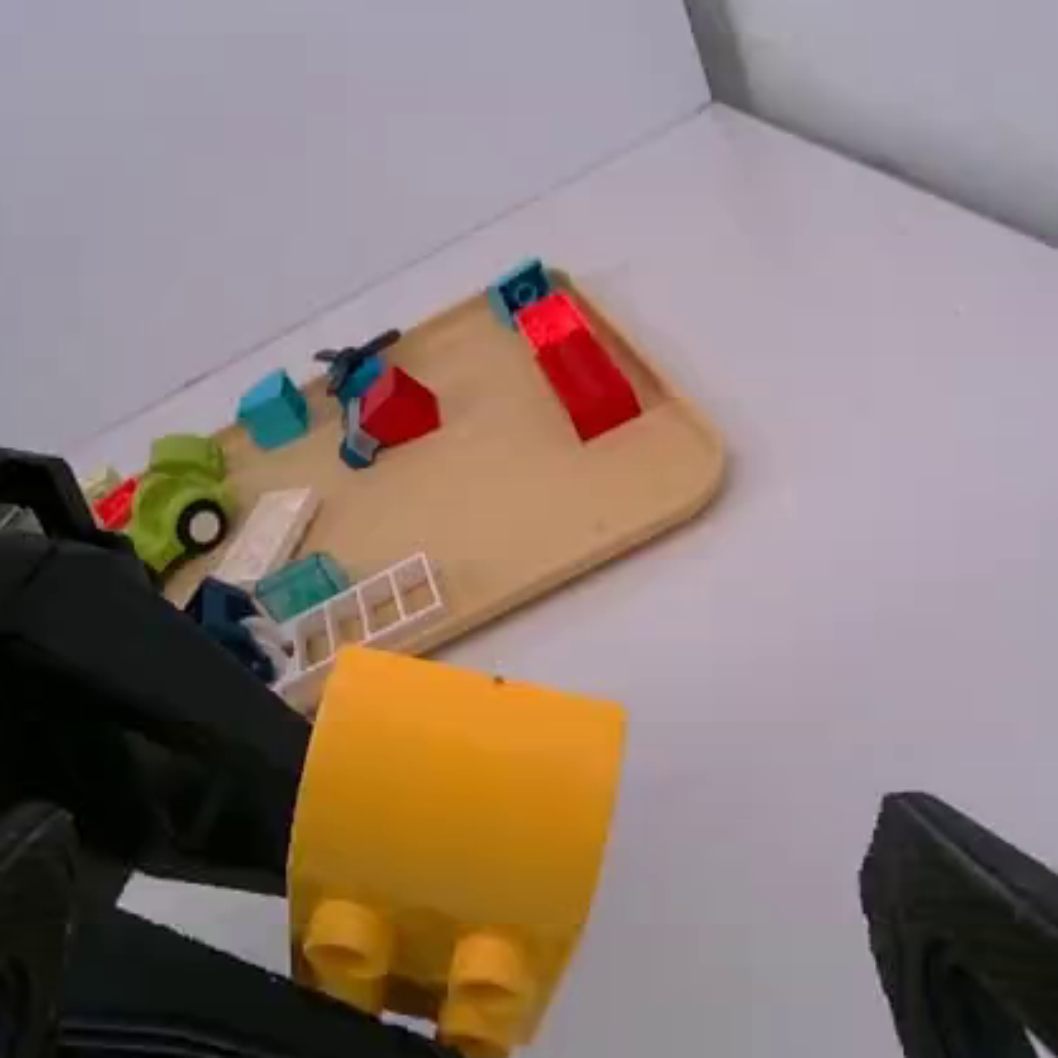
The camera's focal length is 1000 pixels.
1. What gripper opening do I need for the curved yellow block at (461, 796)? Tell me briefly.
The curved yellow block at (461, 796) measures 0.031 m across.
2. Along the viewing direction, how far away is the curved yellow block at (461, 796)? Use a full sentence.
The camera's distance to the curved yellow block at (461, 796) comes out to 0.100 m.
